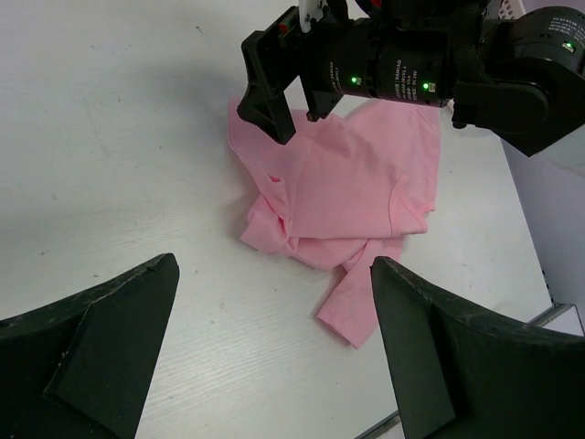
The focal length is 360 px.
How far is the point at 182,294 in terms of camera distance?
0.368 metres

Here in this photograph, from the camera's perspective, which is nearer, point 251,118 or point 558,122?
point 558,122

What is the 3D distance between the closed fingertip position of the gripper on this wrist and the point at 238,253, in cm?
26.1

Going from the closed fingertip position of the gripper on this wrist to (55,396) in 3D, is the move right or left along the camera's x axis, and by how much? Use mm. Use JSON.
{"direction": "left", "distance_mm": 43}

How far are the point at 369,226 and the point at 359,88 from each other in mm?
211

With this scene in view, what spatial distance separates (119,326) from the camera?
10.1 centimetres

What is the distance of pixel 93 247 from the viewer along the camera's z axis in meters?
0.336

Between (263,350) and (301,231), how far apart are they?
0.138 metres

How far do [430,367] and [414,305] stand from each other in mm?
17

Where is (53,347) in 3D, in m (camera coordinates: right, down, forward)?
(-0.048, 0.026, 0.073)

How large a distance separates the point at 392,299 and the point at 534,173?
787 mm

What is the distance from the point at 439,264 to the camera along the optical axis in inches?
22.18

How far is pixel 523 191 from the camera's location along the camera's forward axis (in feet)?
2.478

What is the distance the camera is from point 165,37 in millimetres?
411

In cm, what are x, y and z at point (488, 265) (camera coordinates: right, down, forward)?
(35.7, 7.5, 62.6)

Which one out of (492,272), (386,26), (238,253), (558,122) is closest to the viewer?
(558,122)

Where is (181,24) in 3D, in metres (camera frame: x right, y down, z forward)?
(-0.124, -0.237, 0.424)

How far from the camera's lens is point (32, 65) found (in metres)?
0.339

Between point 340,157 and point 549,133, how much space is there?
27.4cm

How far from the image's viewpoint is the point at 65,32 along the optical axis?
359mm

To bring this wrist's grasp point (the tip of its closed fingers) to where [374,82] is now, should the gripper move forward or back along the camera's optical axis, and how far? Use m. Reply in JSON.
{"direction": "forward", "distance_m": 0.128}

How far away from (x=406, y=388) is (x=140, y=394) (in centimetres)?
8.4

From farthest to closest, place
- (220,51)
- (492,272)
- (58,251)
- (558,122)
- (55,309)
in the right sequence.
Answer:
1. (492,272)
2. (220,51)
3. (58,251)
4. (558,122)
5. (55,309)

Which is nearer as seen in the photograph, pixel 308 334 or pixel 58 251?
pixel 58 251

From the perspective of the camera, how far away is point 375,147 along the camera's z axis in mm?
531

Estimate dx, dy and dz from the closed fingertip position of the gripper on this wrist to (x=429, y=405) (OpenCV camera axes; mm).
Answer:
(42, 29, -60)
